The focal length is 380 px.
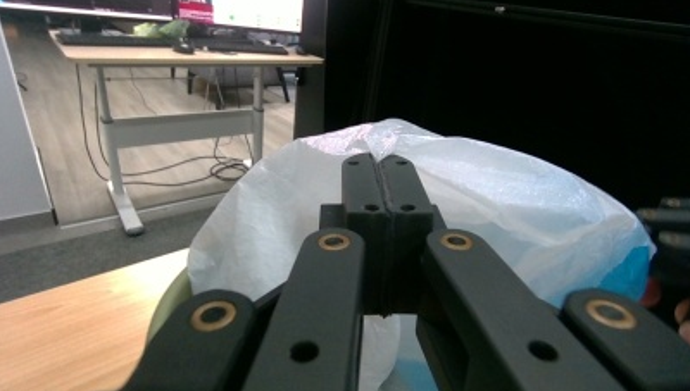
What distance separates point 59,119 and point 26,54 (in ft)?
7.958

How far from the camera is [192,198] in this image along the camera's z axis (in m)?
1.893

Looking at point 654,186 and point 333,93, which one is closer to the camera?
point 654,186

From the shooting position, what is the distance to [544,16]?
105.0 cm

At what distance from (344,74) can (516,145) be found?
854mm

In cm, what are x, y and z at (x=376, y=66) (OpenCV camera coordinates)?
(13.7, -55.4, 160.0)

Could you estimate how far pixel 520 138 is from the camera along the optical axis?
128.2 centimetres

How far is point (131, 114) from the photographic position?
2902 mm

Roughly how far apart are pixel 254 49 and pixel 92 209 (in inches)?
40.69

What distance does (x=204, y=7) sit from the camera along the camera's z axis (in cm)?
169.8

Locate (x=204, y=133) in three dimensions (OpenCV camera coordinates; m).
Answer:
(-0.732, -0.324, 1.961)

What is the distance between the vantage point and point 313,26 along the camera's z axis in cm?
179.5

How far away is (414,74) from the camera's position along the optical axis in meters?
1.621

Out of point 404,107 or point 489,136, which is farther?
point 404,107

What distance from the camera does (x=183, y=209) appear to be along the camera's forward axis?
5.971ft

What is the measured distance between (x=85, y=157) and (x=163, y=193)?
644mm

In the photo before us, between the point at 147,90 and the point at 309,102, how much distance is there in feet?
7.492

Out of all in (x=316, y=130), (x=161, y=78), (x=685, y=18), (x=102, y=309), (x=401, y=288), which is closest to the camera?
(x=401, y=288)

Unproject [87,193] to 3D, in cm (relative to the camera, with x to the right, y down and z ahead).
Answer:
(-124.6, -0.8, 181.7)

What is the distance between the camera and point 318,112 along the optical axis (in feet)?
6.467

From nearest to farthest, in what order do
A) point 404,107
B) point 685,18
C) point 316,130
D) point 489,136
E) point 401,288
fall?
1. point 401,288
2. point 685,18
3. point 489,136
4. point 404,107
5. point 316,130

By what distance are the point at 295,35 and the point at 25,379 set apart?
1838 mm

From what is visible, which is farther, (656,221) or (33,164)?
(33,164)
